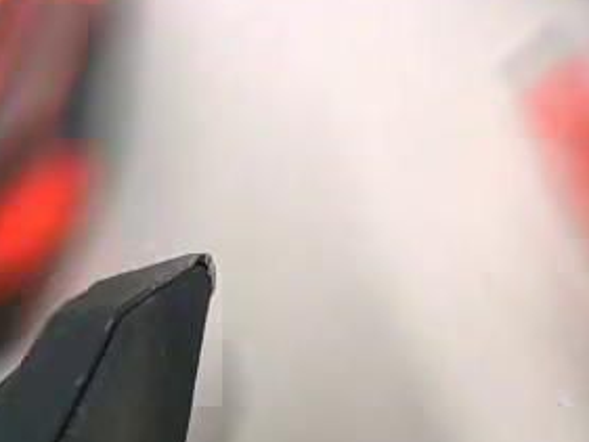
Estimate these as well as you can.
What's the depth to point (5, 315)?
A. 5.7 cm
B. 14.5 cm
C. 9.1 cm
B.

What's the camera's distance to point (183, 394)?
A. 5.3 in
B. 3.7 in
B.

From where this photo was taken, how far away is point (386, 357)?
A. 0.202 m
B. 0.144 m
B.

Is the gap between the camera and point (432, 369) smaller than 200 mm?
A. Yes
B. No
A.

